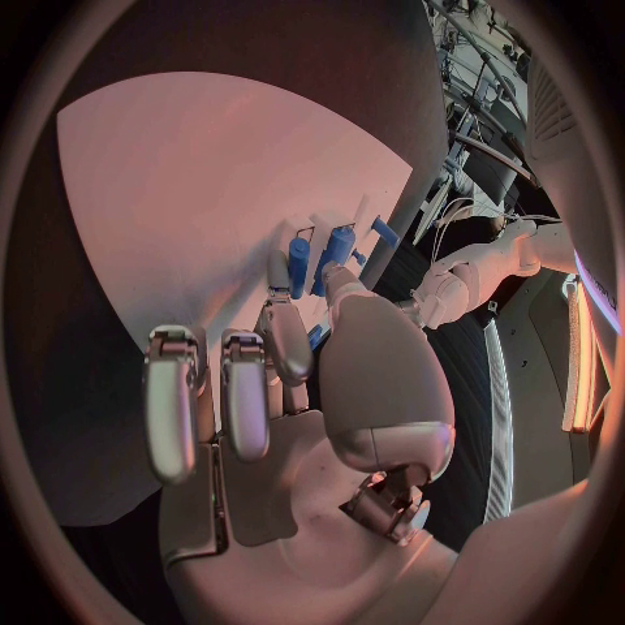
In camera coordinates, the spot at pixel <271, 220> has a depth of 10.9 centimeters.
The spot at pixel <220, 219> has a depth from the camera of 8.1 centimeters.
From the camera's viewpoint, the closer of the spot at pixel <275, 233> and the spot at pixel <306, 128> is the spot at pixel <306, 128>.
